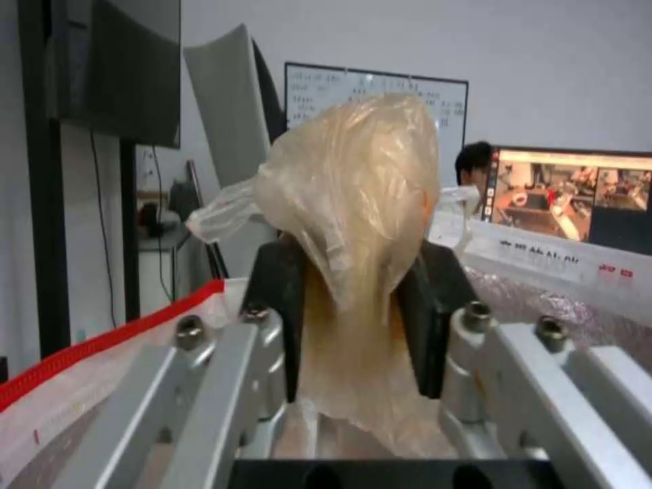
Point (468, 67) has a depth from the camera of 2.90 m.
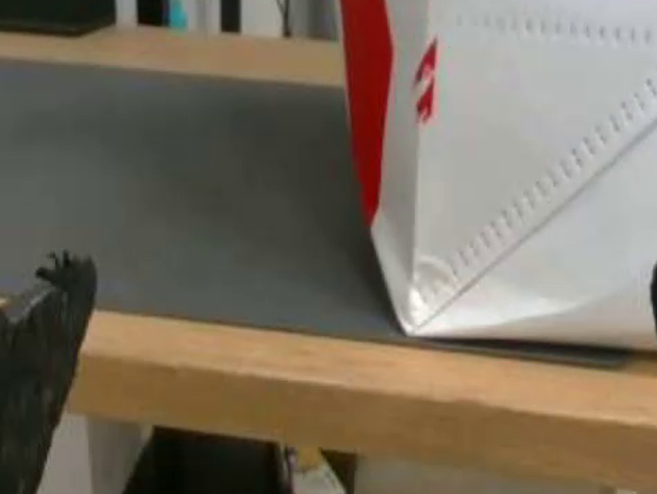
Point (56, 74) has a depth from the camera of 0.65 m.
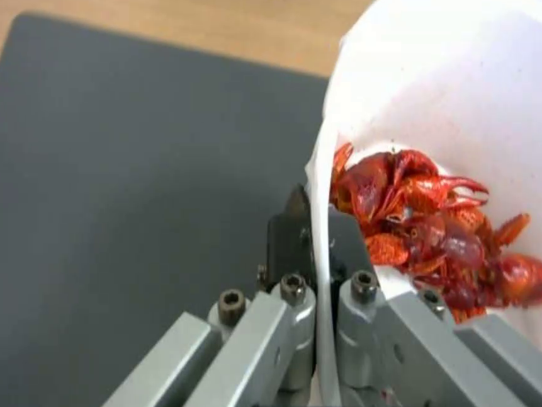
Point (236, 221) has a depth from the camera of 0.31 m.
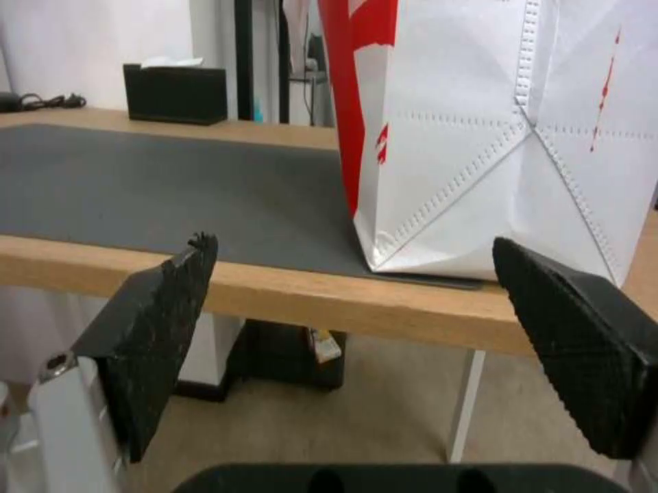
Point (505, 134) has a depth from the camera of 0.25 m.
